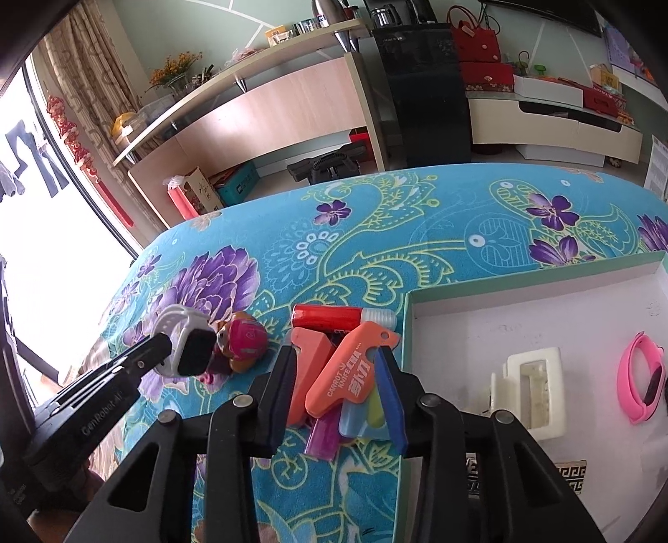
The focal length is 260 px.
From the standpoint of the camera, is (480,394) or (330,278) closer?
(480,394)

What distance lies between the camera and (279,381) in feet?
0.287

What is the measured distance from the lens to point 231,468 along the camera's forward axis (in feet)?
0.154

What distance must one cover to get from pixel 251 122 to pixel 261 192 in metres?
0.451

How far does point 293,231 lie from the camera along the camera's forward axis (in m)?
0.285

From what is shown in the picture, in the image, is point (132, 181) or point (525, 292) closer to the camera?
point (525, 292)

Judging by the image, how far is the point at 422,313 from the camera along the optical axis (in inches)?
6.69

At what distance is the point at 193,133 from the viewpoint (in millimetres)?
1203

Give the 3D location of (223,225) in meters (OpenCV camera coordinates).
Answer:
(-0.173, -0.098, 0.370)

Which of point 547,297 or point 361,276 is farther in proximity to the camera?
point 361,276

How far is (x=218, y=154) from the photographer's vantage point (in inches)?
52.46

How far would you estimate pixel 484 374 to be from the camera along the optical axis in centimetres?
13.4

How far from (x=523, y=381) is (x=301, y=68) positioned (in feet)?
5.181

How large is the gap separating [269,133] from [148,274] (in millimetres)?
1179

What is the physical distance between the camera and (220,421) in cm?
6.4

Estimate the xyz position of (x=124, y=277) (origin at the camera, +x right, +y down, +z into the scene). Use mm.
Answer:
(-447, -21, 415)

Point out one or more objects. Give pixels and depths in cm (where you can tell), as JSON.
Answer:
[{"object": "orange carrot knife", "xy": [354, 375], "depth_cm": 14.1}, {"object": "flowered bedspread", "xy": [376, 217], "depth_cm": 25.2}, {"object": "white watch", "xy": [183, 342], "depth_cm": 15.0}, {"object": "pink band", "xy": [640, 375]}, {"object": "shallow box", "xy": [407, 333], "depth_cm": 14.6}, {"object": "red tube", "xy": [330, 317], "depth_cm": 18.2}]

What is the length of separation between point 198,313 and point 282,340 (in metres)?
0.072
